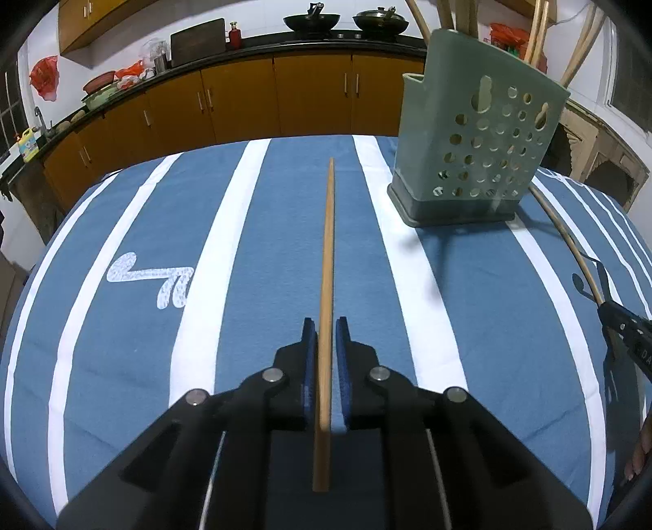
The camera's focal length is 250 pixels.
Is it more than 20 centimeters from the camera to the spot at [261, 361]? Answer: No.
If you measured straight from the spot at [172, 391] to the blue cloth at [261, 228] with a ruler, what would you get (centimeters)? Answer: 12.7 centimeters
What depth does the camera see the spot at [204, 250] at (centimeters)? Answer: 16.7 centimeters from the camera.
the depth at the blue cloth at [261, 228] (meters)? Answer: The depth is 0.180 meters.
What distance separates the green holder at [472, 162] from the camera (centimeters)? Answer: Estimated at 14.0 centimeters.
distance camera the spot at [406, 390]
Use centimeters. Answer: The depth is 6.6 centimeters.
